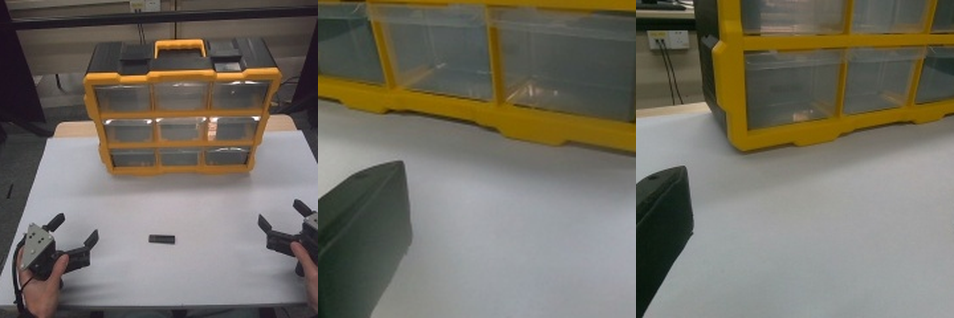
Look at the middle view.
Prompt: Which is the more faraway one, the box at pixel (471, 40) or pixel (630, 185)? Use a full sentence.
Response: Comparing the box at pixel (471, 40) with pixel (630, 185), the object at greater depth is the box at pixel (471, 40).

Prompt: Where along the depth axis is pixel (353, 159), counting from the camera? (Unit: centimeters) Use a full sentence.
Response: The z-distance from the camera to pixel (353, 159) is 32.5 centimeters.

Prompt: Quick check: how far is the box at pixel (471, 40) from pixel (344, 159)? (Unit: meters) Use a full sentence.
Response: The vector from the box at pixel (471, 40) to pixel (344, 159) has a length of 0.142 meters.

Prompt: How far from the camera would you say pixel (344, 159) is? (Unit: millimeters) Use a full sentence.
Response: In camera coordinates, pixel (344, 159) has a depth of 327 millimeters.

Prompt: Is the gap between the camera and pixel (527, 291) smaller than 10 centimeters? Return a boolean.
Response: False

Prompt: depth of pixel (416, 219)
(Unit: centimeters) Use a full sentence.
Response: Pixel (416, 219) sits 24.9 centimeters from the camera.

